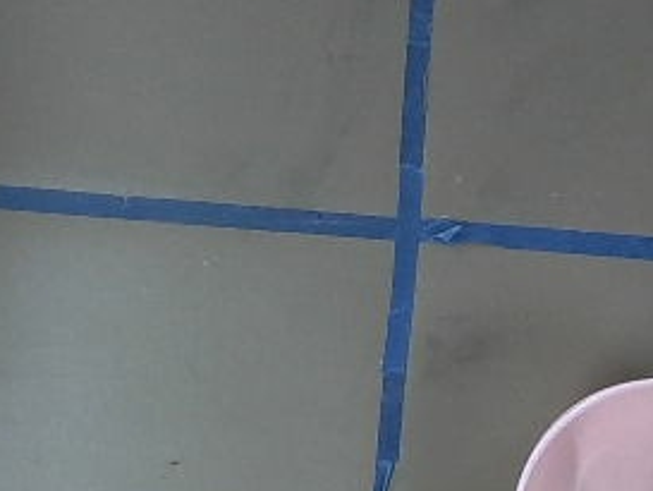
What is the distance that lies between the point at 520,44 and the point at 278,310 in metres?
0.150

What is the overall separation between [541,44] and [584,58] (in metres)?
0.019

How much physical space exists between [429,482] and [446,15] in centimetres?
19.9

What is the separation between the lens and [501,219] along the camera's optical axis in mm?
468

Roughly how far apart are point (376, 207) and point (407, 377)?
7.4cm

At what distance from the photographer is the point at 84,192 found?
48.0 centimetres

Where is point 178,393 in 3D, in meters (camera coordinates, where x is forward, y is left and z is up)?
(0.483, 0.064, -0.064)

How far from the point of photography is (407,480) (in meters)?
0.478

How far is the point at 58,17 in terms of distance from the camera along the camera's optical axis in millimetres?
475

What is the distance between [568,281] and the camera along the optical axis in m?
0.467

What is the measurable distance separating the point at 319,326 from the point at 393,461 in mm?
67

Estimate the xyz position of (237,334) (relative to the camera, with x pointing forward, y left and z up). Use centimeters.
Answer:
(47.9, 3.8, -3.8)

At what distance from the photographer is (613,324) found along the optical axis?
467 mm

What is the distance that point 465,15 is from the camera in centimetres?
46.3

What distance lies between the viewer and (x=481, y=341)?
47.2cm

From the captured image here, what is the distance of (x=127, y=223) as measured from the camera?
1.573 feet

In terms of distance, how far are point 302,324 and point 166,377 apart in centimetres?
6.3

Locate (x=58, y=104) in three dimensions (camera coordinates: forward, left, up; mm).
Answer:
(478, 109, 57)
